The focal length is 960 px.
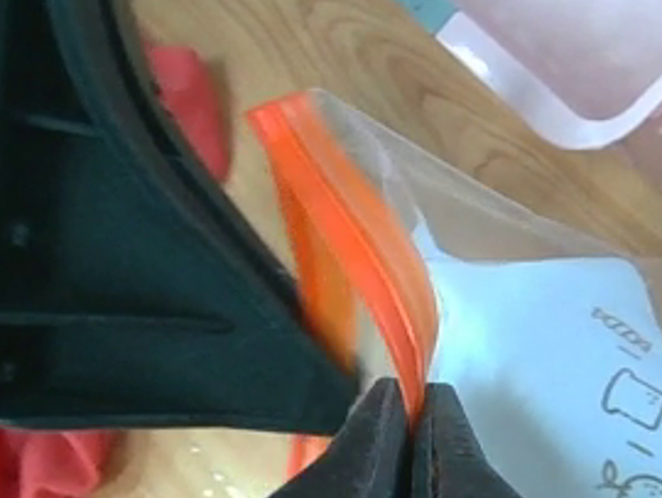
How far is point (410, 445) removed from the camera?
0.118 metres

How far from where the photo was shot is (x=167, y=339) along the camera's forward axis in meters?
0.207

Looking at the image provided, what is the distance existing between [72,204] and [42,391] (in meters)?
0.041

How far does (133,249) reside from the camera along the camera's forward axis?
0.199 metres

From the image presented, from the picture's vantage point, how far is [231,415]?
0.213 metres

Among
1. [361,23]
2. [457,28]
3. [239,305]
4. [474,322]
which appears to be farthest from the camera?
[361,23]

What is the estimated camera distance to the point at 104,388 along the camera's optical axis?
0.210m

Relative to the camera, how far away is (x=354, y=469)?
104mm

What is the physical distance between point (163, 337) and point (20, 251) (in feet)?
0.109

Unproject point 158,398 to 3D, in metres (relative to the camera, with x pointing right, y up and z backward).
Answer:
(-0.037, -0.032, -0.211)

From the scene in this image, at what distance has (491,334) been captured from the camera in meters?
0.145

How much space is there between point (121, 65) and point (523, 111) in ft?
0.363

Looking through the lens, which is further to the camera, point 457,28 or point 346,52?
point 346,52

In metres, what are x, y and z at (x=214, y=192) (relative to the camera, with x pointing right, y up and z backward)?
(-0.024, 0.012, -0.210)

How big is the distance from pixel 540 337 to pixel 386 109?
240 mm

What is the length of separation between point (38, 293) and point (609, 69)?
21.8 centimetres

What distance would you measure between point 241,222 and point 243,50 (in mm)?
225

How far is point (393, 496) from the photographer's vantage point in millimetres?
100

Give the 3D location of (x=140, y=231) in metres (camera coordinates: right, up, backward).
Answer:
(-0.037, 0.003, -0.198)

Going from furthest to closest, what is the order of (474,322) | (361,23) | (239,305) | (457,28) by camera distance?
1. (361,23)
2. (457,28)
3. (239,305)
4. (474,322)

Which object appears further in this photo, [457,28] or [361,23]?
[361,23]

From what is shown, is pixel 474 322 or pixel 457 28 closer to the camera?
pixel 474 322

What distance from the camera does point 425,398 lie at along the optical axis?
133 millimetres
